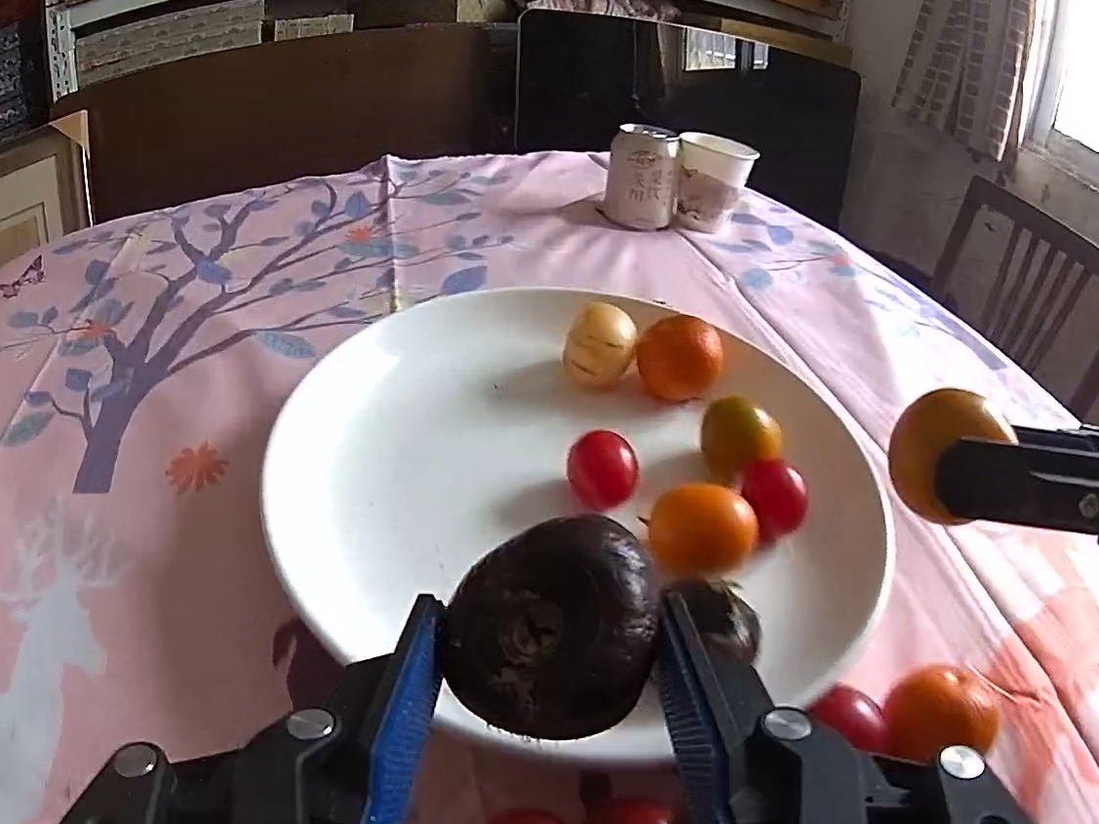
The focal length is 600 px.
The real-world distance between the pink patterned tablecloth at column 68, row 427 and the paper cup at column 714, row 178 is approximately 53 cm.
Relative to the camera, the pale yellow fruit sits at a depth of 29 cm.
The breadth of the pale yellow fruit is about 4 cm.
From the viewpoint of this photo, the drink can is 47 cm away.
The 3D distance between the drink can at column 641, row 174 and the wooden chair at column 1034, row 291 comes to 72 cm.
